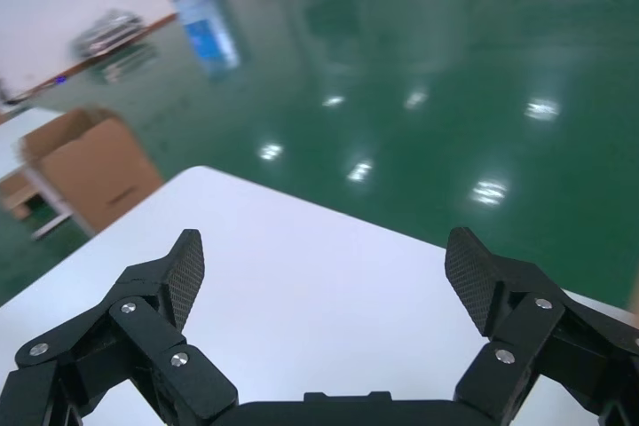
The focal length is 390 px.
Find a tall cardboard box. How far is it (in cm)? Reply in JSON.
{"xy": [85, 154], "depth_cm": 113.5}
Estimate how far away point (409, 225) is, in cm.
158.0
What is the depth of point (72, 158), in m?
1.112
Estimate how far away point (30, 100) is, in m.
5.478
